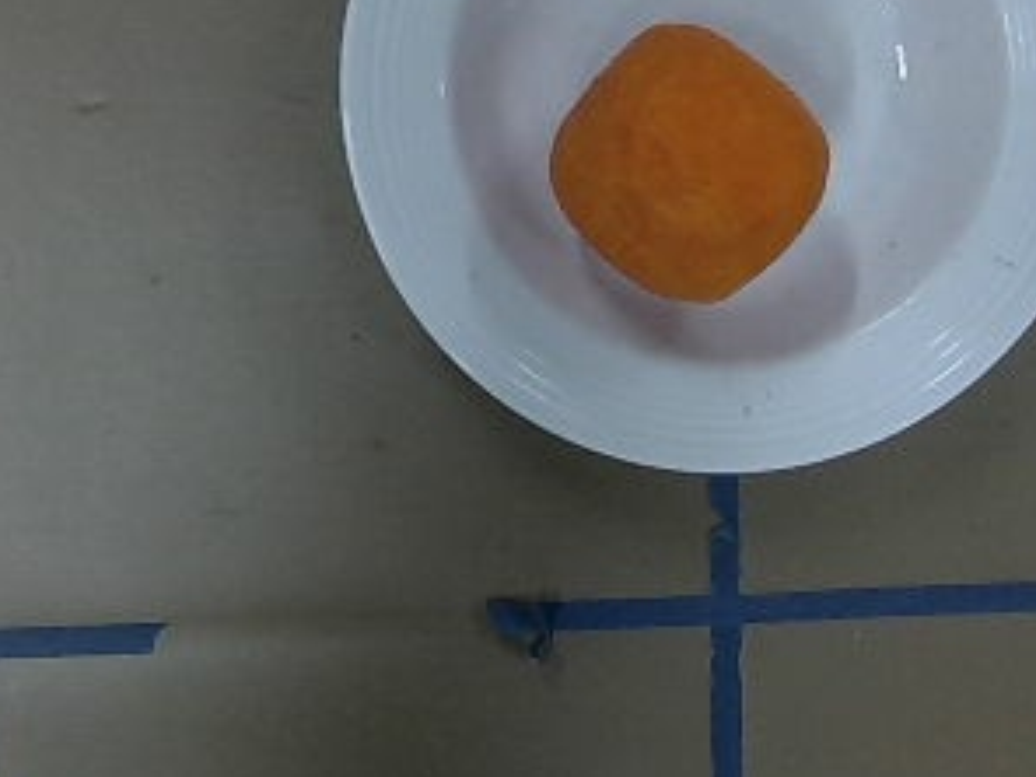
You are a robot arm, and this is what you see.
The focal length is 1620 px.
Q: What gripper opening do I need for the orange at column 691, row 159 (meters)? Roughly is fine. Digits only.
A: 0.07
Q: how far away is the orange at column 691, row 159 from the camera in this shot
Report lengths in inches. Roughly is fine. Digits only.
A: 17
